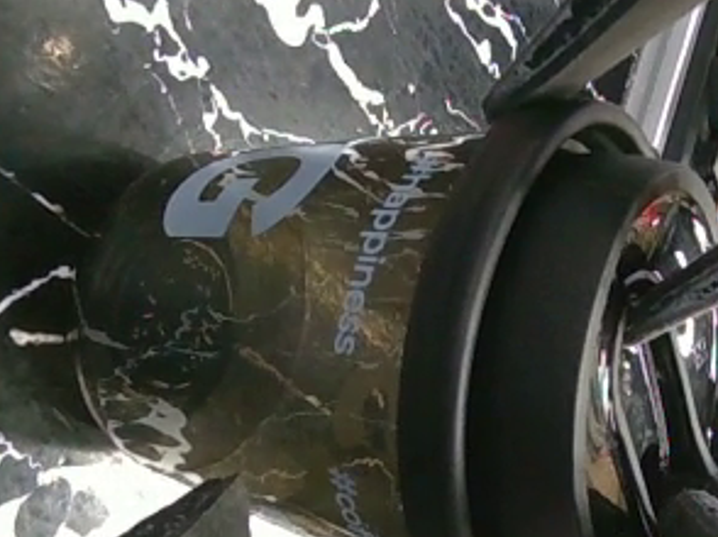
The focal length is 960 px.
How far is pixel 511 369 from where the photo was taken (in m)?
0.12

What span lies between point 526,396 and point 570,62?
1.92 inches

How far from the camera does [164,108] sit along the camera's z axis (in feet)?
0.68

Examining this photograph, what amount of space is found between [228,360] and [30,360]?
0.05 m

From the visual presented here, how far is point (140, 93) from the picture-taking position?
0.20 metres

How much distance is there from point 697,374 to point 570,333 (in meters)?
0.06

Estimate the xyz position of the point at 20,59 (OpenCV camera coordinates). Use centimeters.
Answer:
(-5.8, -3.6, 18.0)

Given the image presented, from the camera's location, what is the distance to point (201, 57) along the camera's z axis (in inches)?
8.40

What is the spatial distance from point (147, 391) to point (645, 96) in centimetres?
31.5

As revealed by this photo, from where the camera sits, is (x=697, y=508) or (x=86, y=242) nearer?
(x=697, y=508)

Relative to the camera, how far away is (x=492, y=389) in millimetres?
121

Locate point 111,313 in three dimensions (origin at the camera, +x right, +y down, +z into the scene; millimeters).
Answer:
(-43, 9, 175)

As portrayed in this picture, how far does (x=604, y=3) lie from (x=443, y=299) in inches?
1.81

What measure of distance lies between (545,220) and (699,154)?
1.205 ft

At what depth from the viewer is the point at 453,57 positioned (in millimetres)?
293

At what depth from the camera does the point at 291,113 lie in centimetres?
23.7

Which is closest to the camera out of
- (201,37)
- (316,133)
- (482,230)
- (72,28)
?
(482,230)

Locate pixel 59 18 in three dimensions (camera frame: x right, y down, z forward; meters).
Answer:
(-0.053, -0.044, 0.185)

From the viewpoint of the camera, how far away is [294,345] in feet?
0.46

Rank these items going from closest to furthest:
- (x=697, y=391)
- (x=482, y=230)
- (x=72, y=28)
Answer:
(x=482, y=230)
(x=697, y=391)
(x=72, y=28)

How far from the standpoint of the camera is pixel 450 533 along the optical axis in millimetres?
119

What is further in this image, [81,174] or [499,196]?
[81,174]

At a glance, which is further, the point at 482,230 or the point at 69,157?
the point at 69,157
